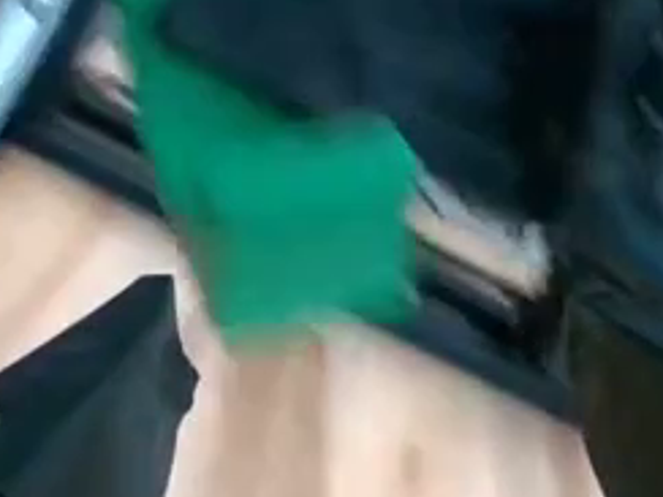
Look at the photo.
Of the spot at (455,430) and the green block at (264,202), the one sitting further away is the spot at (455,430).
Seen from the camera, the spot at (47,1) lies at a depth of 17.5 inches.
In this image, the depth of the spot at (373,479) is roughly 17.8 inches.
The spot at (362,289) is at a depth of 5.4 inches.
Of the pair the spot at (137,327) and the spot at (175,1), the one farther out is the spot at (175,1).
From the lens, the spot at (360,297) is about 5.5 inches away.
